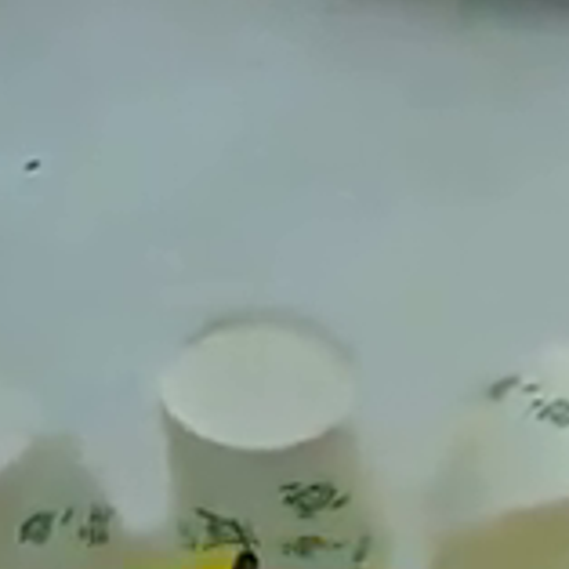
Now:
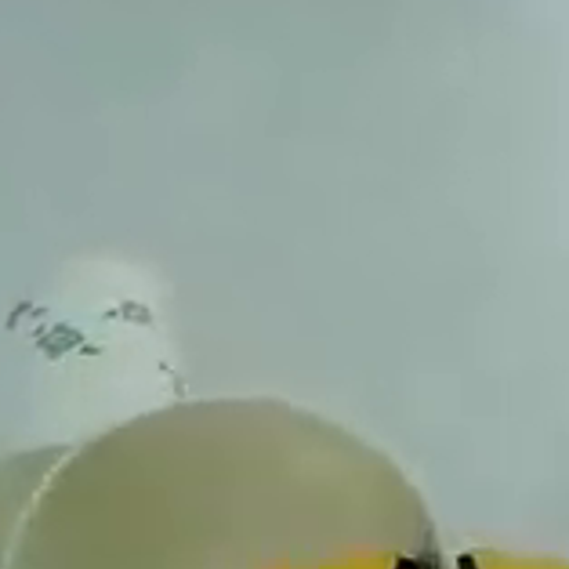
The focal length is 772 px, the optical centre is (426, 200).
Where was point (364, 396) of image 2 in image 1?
out of view
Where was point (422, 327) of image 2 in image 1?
out of view
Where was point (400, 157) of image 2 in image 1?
out of view
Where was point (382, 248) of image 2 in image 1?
out of view
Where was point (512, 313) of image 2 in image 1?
out of view
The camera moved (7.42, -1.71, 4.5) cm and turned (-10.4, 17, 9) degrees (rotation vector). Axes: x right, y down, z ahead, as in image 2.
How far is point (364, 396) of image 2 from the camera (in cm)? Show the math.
In image 1: out of view, so can't triangulate
Estimated depth ~ 25.5 cm
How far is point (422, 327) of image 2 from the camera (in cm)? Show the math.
In image 1: out of view, so can't triangulate
Estimated depth ~ 28.0 cm
